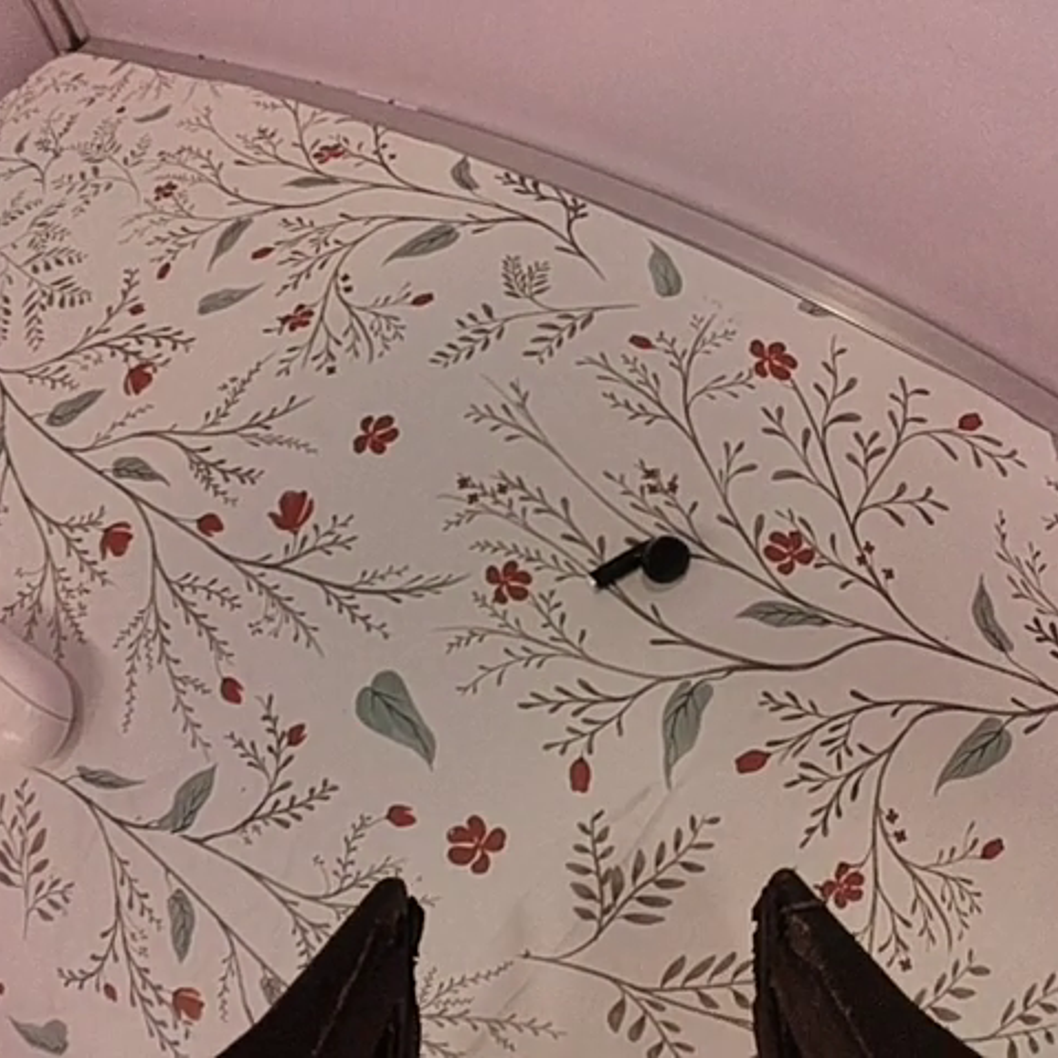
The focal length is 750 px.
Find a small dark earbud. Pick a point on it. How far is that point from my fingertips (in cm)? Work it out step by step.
Where the fingertips would meet: pixel (585, 908), depth ≈ 9.3 cm
Small dark earbud: pixel (663, 555), depth ≈ 23.0 cm
Ahead = object depth − fingertip depth = 23.0 − 9.3 = 13.7 cm
Right of the fingertips ≈ 2.6 cm
Down from the fingertips ≈ -4.2 cm
Distance = √(ahead² + right² + down²) = √(13.7² + 2.6² + (-4.2)²) = 14.6 cm
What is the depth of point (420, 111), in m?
0.338
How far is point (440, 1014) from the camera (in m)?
0.180
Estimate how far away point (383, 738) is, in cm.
21.5
